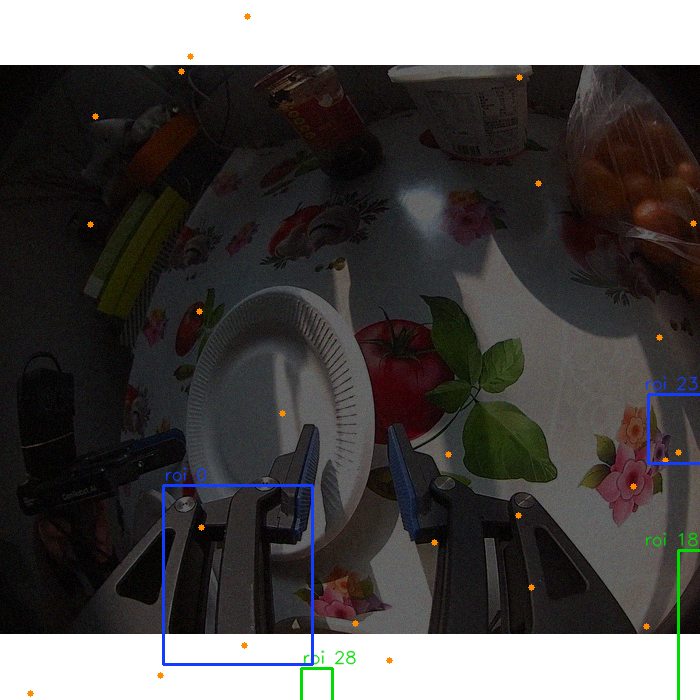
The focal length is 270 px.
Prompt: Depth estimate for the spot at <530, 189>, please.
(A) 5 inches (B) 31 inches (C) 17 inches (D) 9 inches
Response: A

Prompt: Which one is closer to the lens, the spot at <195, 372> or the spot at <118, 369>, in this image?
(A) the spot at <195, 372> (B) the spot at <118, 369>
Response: A

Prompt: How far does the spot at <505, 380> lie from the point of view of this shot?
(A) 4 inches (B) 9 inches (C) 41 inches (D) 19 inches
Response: A

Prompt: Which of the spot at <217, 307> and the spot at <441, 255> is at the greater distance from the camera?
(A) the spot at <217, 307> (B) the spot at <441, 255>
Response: A

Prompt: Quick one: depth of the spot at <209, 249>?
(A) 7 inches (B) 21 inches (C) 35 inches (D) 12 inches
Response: D

